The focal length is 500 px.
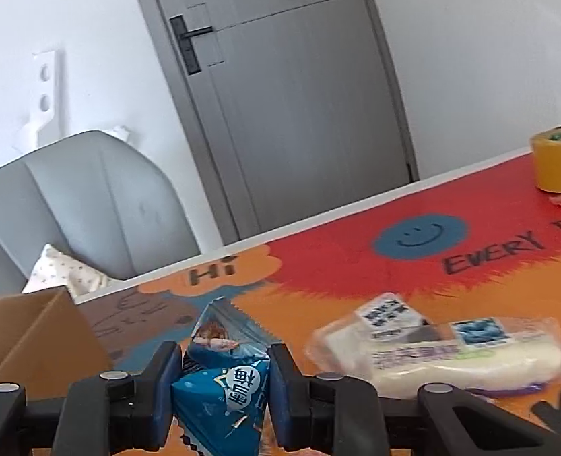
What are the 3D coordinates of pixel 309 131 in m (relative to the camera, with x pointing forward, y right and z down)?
(1.939, 0.116, -0.372)

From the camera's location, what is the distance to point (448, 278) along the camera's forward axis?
0.39m

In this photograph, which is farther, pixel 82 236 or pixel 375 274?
pixel 82 236

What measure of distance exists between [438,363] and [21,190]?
891 millimetres

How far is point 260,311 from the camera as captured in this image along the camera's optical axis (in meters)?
0.42

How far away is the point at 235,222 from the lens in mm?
2010

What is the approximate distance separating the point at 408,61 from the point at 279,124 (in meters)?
0.55

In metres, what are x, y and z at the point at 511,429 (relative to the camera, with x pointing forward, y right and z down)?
(0.076, 0.041, 0.034)

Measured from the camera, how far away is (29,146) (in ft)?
5.49

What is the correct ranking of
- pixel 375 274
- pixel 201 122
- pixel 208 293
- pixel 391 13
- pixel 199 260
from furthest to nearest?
pixel 201 122 > pixel 391 13 > pixel 199 260 > pixel 208 293 > pixel 375 274

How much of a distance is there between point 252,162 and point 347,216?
1415 millimetres

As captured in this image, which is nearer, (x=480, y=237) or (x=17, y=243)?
(x=480, y=237)

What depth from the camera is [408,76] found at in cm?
177.4

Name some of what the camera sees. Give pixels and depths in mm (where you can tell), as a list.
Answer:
- clear-wrapped white bread roll (442, 354)
- table (342, 274): 443 mm
- blue triangular snack packet (223, 403): 111 mm

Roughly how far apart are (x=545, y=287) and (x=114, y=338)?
0.37 metres

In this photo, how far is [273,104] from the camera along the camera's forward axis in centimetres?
188.2

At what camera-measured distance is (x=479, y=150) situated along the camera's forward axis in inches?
56.25

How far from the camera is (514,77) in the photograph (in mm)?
1098
